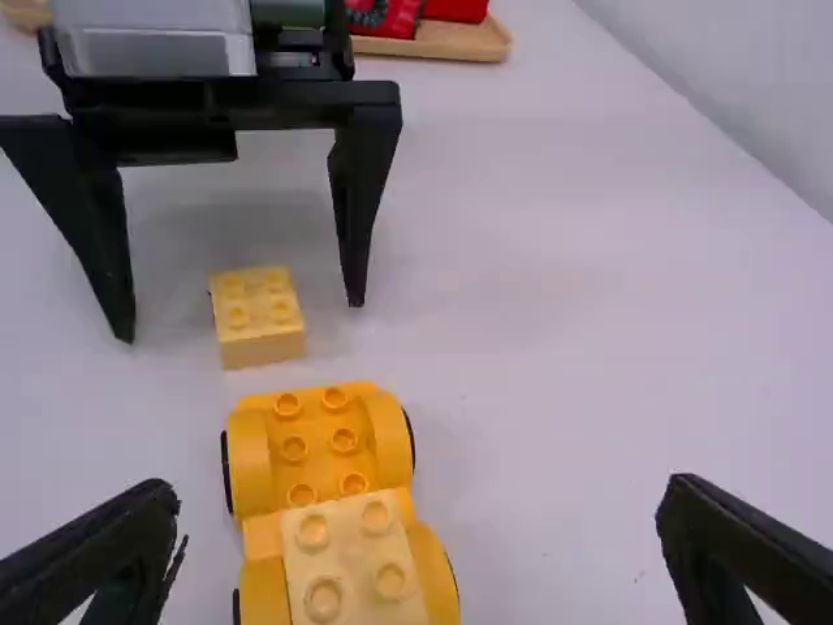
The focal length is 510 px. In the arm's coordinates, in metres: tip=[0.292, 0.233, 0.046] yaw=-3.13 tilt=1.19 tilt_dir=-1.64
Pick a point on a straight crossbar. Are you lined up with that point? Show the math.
Straight crossbar: pixel (236, 107)
Where the gripper would land if it went straight down: (387, 573)
Error right in the picture ≈ -0.063 m
Error up in the picture ≈ 0.131 m
Picture right, in the arm's axes = (cos(yaw), sin(yaw)) = (cos(-3.13), sin(-3.13)) = (-1.000, -0.012)
Picture up, in the arm's axes = (-sin(yaw), cos(yaw)) = (0.012, -1.000)
Move = error right * picture right + error up * picture up = -0.063 * (-1.000, -0.012) + 0.131 * (0.012, -1.000) = (0.065, -0.130) m
Goal = tip + move = (0.292, 0.233) + (0.065, -0.130) = (0.357, 0.103) m
Distance to move = sqrt(0.065^2 + (-0.130)^2) = 0.145 m
Lined up (within 0.02 m)? 0.145 >= 0.02, so no
